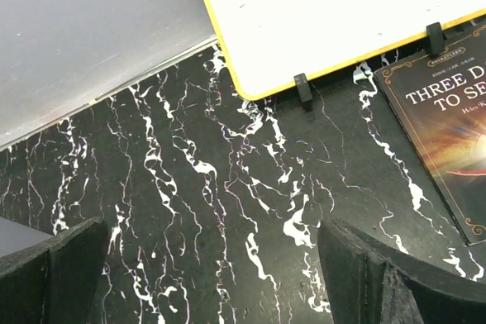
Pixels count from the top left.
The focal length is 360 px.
With the picture turned half a revolution, where would the gripper lie relative to the book, left or right? Answer in JSON.
Answer:
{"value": "right"}
Should the camera pan left to bring the book to the centre of the shot? Answer in JSON.
Answer:
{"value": "no"}
